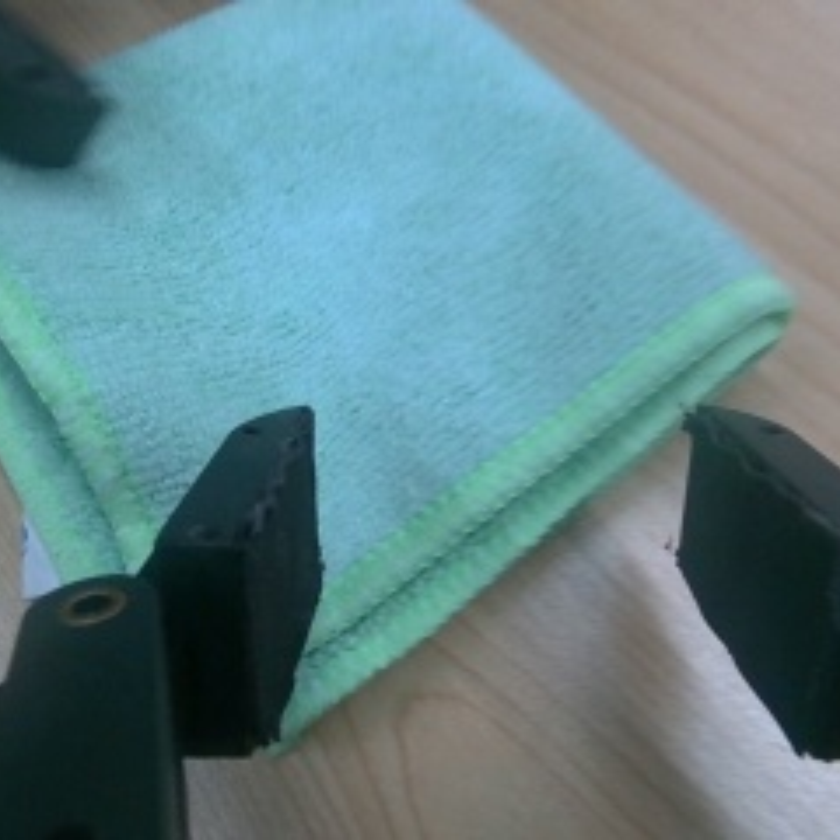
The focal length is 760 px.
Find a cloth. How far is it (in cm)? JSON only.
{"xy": [365, 246], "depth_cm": 13.1}
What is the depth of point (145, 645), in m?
0.06
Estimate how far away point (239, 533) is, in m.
0.07
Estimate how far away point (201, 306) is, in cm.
12.0
